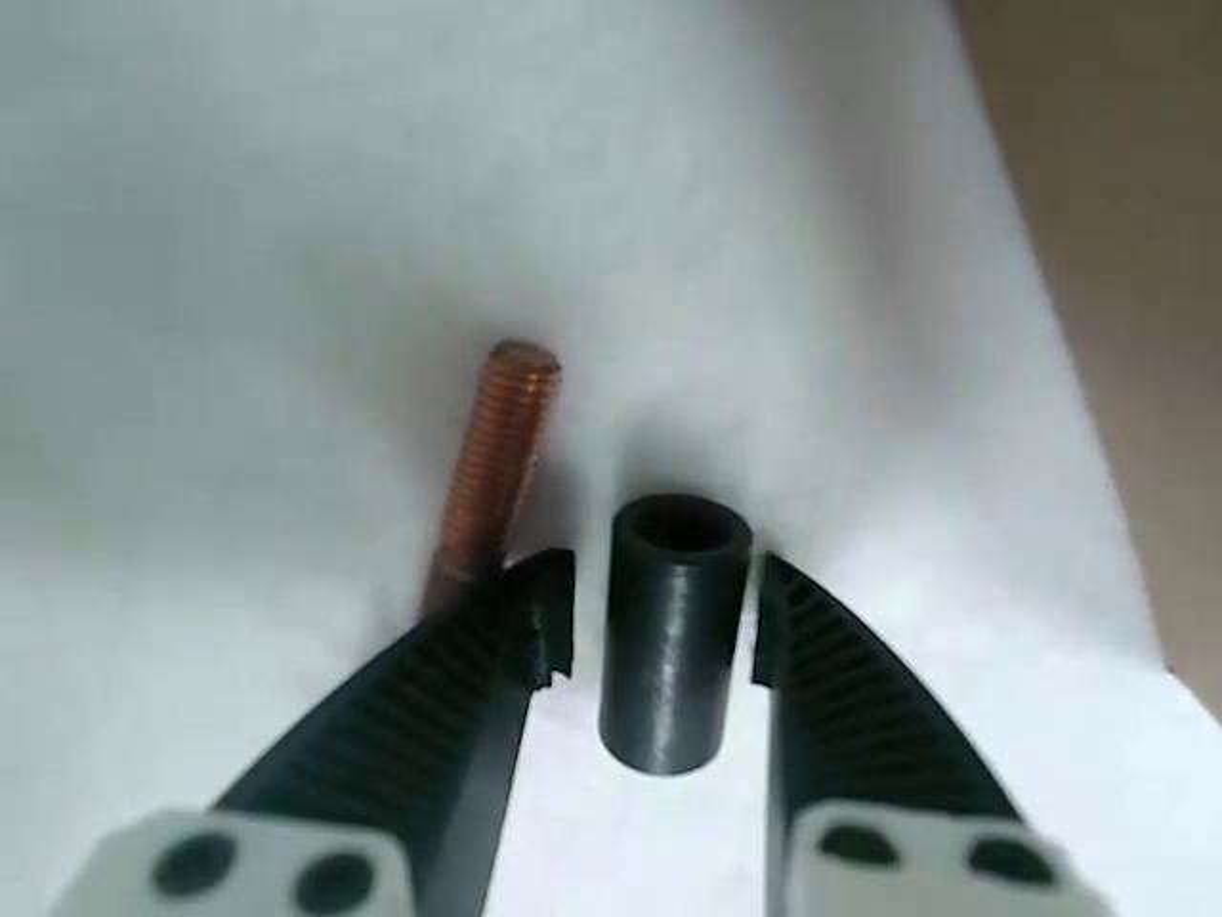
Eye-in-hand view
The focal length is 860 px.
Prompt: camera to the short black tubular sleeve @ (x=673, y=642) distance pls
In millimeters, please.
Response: It's roughly 120 mm from the lens.

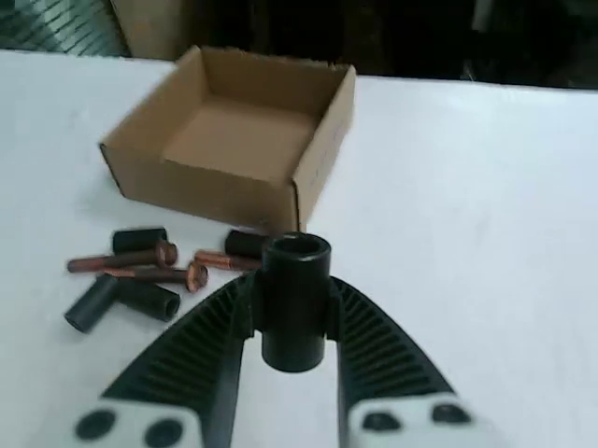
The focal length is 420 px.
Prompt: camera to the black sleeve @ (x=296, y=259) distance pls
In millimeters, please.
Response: It's roughly 125 mm from the lens.

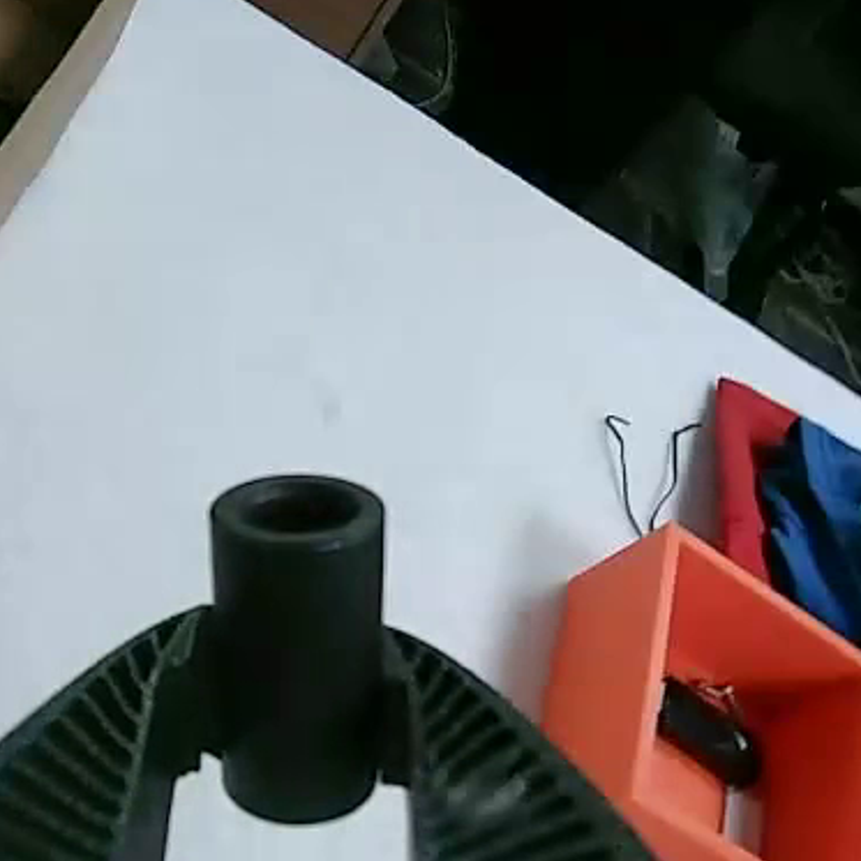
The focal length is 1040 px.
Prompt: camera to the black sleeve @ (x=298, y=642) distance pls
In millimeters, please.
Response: It's roughly 122 mm from the lens.

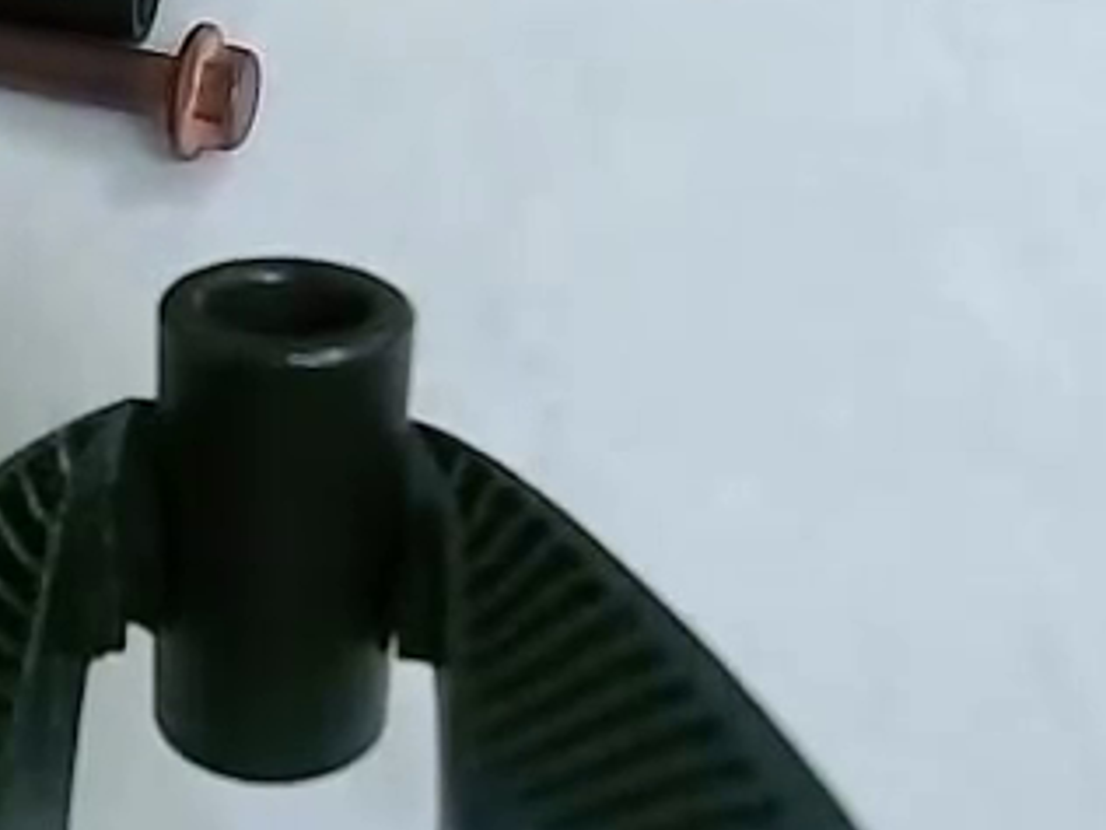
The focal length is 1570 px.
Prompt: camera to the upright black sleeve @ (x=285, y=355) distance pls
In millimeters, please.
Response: It's roughly 128 mm from the lens.

